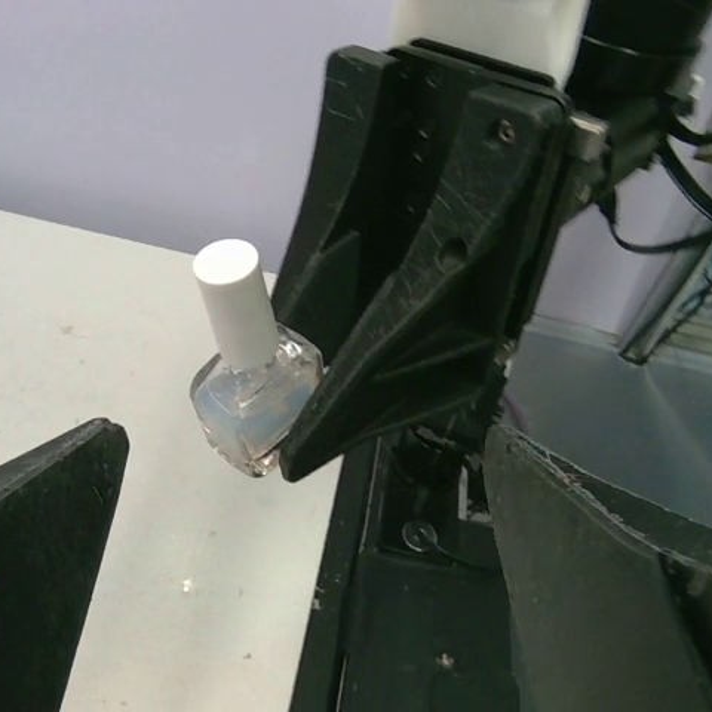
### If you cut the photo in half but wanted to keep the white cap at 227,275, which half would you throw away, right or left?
Right

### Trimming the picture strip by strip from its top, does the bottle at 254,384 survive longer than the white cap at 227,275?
Yes

